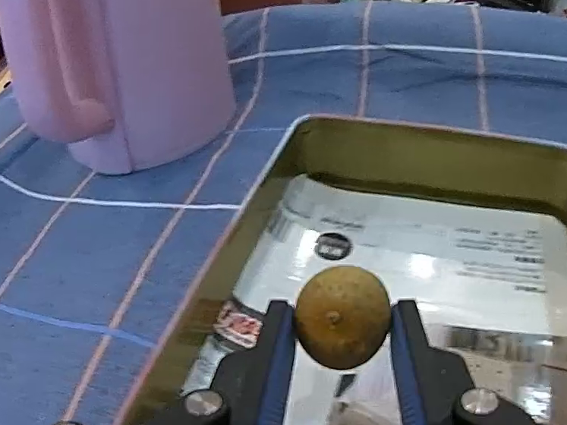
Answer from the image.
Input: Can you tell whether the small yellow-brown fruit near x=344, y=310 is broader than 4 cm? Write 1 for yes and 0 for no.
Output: 0
